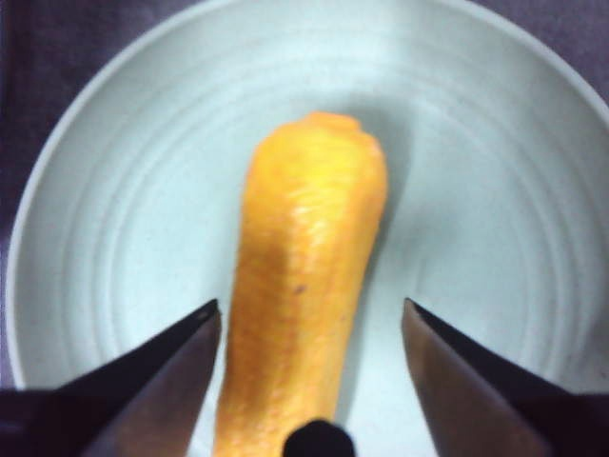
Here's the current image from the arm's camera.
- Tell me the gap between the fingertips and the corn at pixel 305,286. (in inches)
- About 0.8 inches from the corn at pixel 305,286.
